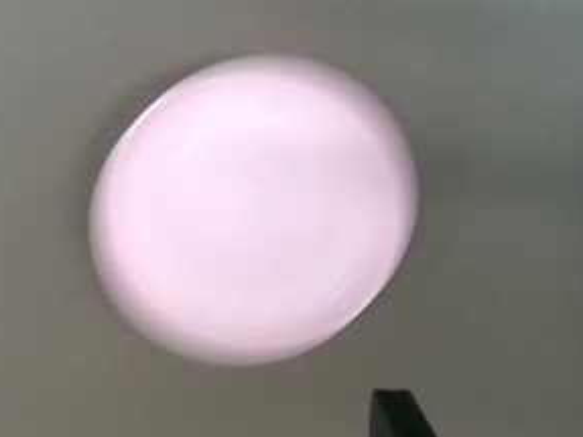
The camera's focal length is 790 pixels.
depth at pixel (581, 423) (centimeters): 63.1
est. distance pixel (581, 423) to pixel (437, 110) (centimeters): 27.1
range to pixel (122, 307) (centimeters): 51.8
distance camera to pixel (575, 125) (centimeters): 54.6
